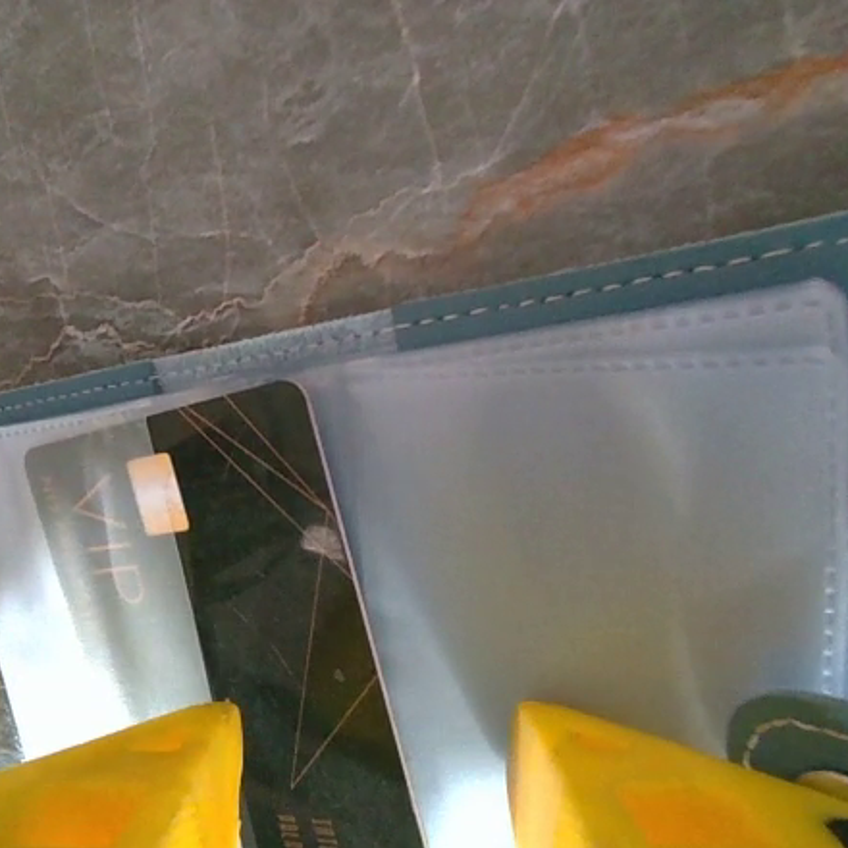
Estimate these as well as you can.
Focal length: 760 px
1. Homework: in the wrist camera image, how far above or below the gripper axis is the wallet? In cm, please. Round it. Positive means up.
+4
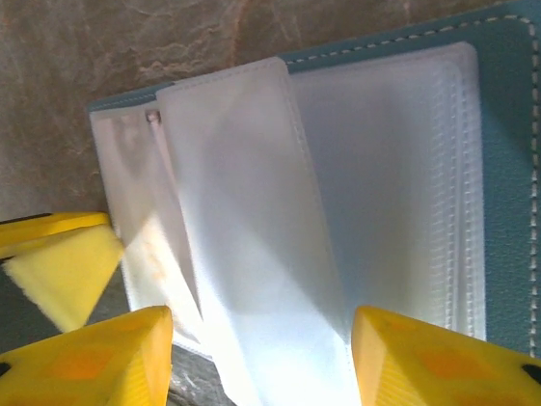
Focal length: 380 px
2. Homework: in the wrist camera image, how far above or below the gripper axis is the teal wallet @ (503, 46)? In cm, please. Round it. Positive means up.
+6
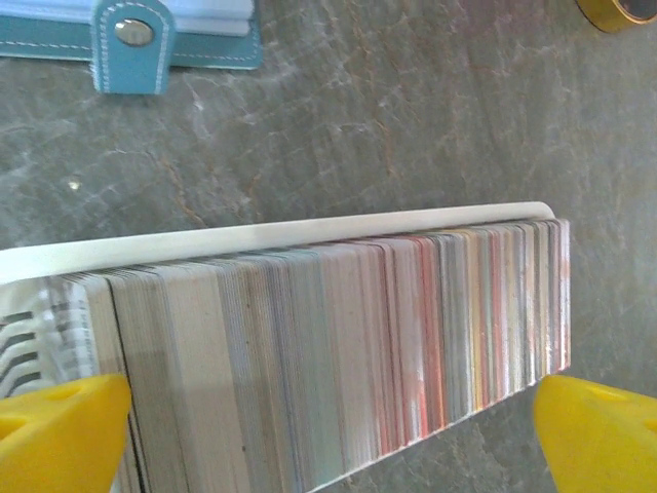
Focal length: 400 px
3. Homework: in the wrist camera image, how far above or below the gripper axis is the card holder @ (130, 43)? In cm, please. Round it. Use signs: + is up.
+7
